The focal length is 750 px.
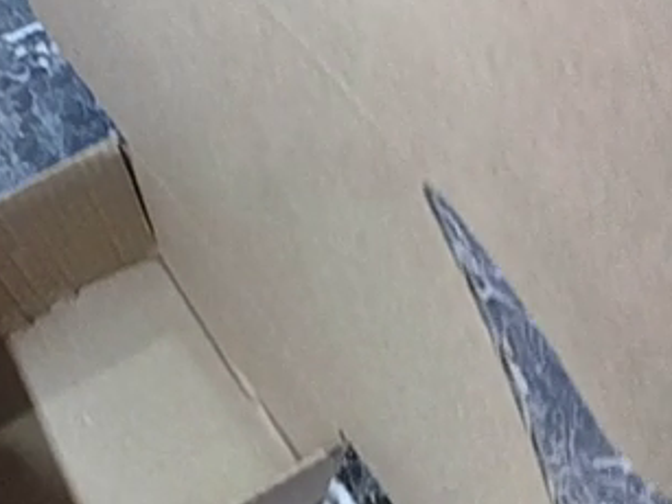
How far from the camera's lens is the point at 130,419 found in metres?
0.233

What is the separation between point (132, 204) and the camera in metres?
0.238

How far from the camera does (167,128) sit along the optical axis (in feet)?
0.557

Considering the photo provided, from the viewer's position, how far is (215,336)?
241 millimetres

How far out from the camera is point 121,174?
225mm

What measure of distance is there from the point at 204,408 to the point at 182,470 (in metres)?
0.021

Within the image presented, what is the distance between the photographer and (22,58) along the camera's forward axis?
0.317 m

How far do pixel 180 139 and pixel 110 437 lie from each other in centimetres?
11.5

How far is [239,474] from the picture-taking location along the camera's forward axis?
22.5 centimetres

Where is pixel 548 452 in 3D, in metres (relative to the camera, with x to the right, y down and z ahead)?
(0.070, 0.062, 0.230)

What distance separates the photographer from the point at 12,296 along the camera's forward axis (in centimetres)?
23.3

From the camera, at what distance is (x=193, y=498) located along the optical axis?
0.723 feet

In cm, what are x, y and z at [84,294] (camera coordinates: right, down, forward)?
(-8.9, 1.4, 25.5)

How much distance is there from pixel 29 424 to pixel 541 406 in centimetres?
17.1

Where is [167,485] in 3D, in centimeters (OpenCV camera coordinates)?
(-5.2, 7.3, 22.2)
